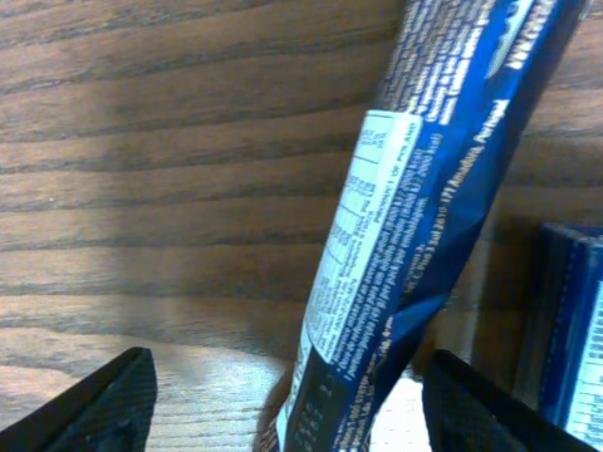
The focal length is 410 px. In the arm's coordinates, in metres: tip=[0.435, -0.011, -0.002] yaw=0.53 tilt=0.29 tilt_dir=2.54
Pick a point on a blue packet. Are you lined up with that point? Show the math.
Blue packet: pixel (602, 362)
Where the gripper would land: (281, 370)
Error right in the picture ~ 0.058 m
Error up in the picture ~ 0.016 m
Picture right, in the arm's axes = (cos(yaw), sin(yaw)) = (cos(0.53), sin(0.53)) = (0.863, 0.506)
Picture up, in the arm's axes = (-sin(yaw), cos(yaw)) = (-0.506, 0.863)
Move = error right * picture right + error up * picture up = 0.058 * (0.863, 0.506) + 0.016 * (-0.506, 0.863) = (0.042, 0.043) m
New position = tip + move = (0.435, -0.011) + (0.042, 0.043) = (0.477, 0.032) m
Distance to move = sqrt(0.042**2 + 0.043**2) = 0.060 m
Lined up (within 0.02 m)? 0.060 >= 0.02, so no
